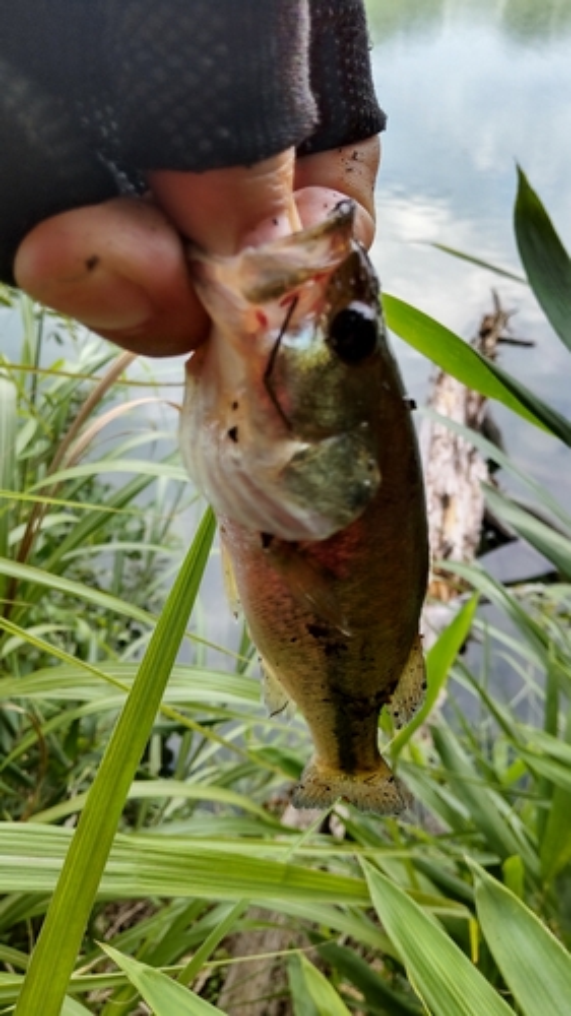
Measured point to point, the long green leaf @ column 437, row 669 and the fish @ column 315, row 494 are 27.4 cm apart.
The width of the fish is 4.9 cm.
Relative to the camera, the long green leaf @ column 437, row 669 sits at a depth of 54.8 cm.
